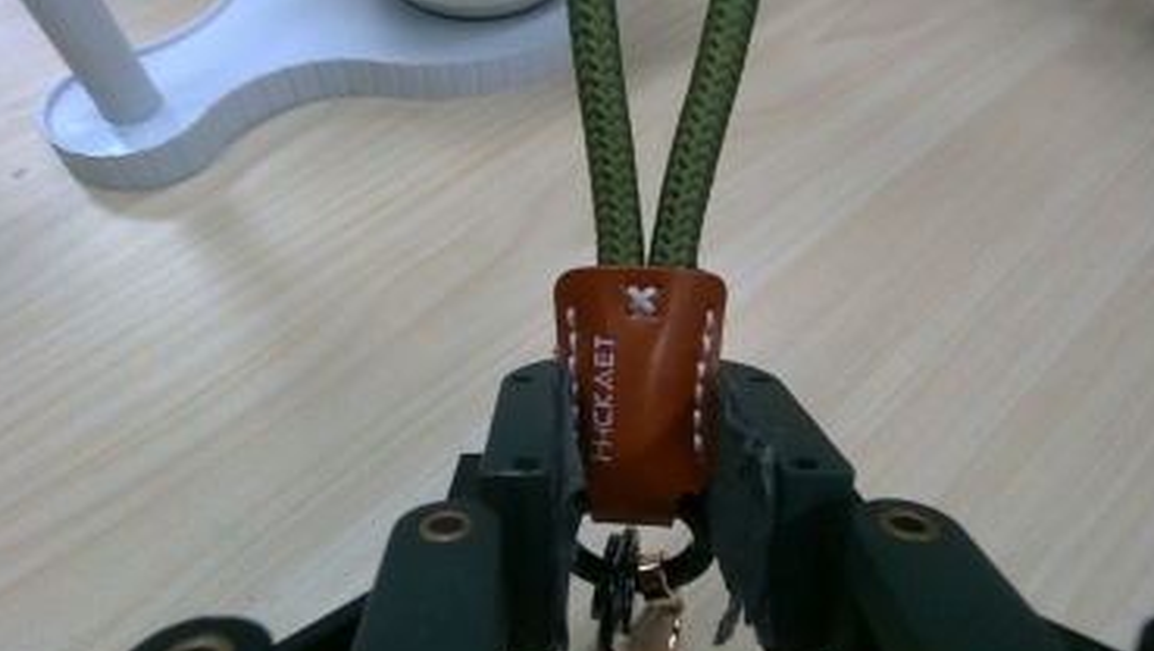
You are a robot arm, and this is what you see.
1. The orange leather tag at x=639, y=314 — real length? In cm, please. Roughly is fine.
4 cm
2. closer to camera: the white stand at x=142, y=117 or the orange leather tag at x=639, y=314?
the orange leather tag
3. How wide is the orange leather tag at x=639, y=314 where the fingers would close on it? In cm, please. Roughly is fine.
2 cm
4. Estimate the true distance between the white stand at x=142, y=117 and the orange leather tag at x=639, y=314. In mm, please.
224 mm
